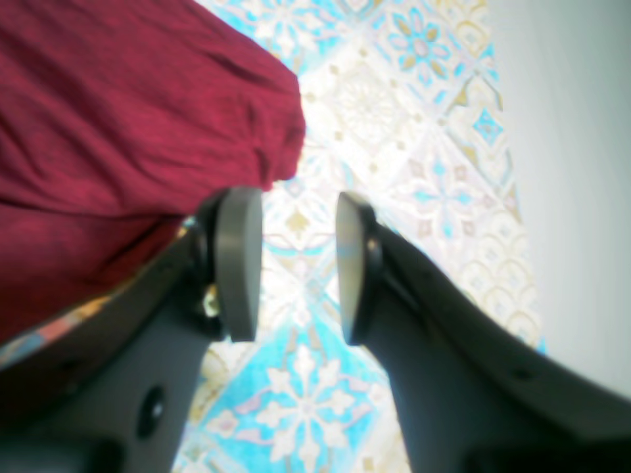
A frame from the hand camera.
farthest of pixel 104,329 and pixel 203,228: Pixel 203,228.
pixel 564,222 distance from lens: 0.339 m.
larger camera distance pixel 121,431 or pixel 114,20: Pixel 114,20.
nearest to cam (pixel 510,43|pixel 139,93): Pixel 139,93.
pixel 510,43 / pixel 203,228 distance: 0.396 m.
